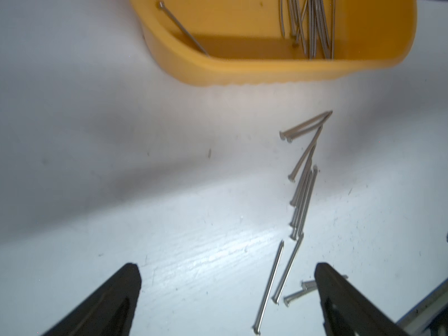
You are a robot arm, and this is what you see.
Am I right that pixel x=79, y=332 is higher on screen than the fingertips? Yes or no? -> no
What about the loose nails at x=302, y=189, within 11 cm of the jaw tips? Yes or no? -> no
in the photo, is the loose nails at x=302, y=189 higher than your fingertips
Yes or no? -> yes
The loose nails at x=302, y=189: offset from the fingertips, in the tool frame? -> 8.1 cm right; 3.0 cm down; 11.3 cm forward
